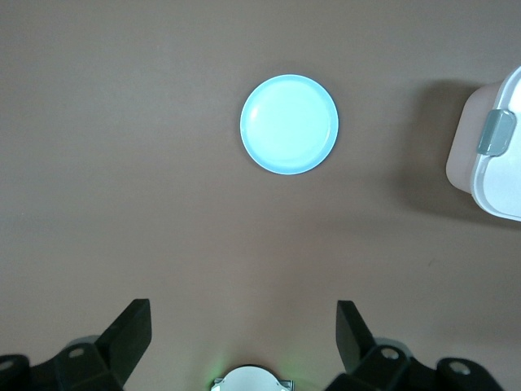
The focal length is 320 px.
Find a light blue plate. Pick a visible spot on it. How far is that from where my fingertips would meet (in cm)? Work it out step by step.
Where the fingertips would meet: pixel (243, 318), depth: about 16.4 cm
Light blue plate: pixel (290, 116), depth: about 60.3 cm
Ahead = object depth - fingertip depth = 60.3 - 16.4 = 43.9 cm
Right of the fingertips: about 6.2 cm
Down from the fingertips: about -22.0 cm
Straight-line distance = sqrt(ahead^2 + right^2 + down^2) = sqrt(43.9^2 + 6.2^2 + (-22.0)^2) = 49.5 cm
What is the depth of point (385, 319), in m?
0.69
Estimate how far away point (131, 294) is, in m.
0.71
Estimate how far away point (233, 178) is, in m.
0.64
